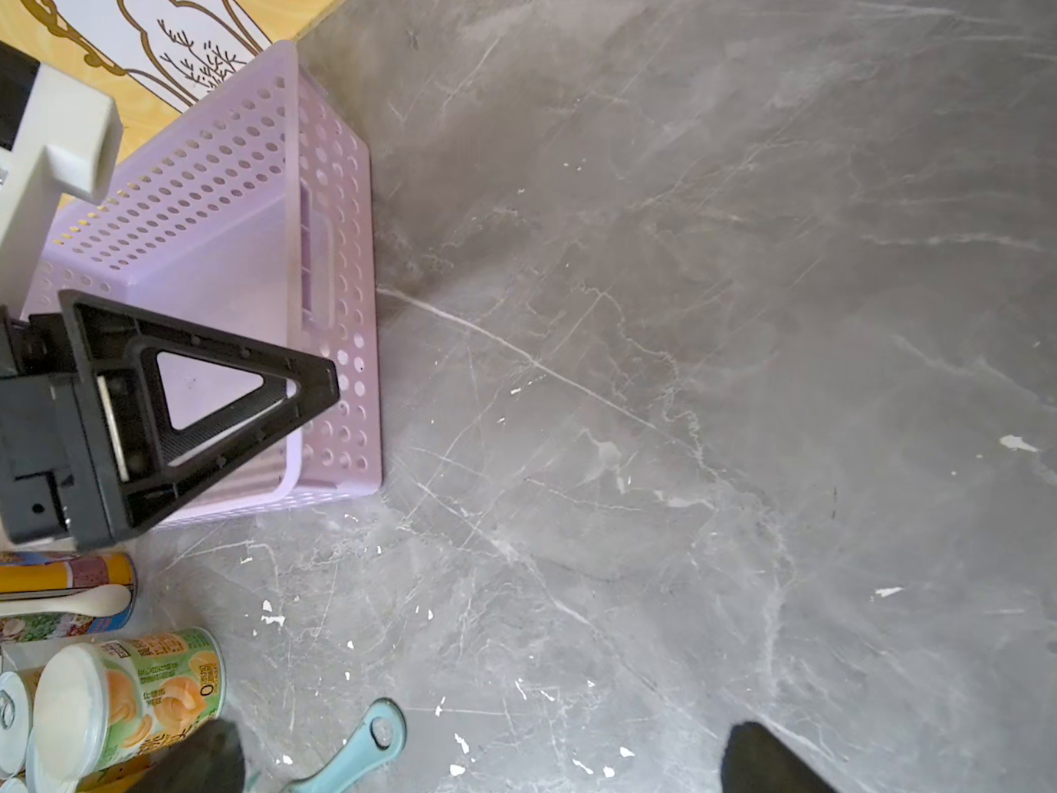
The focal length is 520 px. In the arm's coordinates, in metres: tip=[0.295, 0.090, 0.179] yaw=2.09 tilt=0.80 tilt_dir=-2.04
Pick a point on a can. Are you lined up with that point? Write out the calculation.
Can: pixel (127, 695)
Where the gripper would land if lowered straight down: (653, 631)
Offset right in the image ~ -0.309 m
Offset up in the image ~ -0.051 m
Image right, in the arm's axes = (cos(yaw), sin(yaw)) = (cos(2.09), sin(2.09)) = (-0.496, 0.868)
Image up, in the arm's axes = (-sin(yaw), cos(yaw)) = (-0.868, -0.496)
Move = offset right * image right + offset up * image up = -0.309 * (-0.496, 0.868) + (-0.051) * (-0.868, -0.496) = (0.198, -0.243) m
New position = tip + move = (0.295, 0.090) + (0.198, -0.243) = (0.493, -0.153) m
Distance to move = sqrt(0.198**2 + (-0.243)**2) = 0.313 m
Lined up (within 0.02 m)? 0.313 >= 0.02, so no
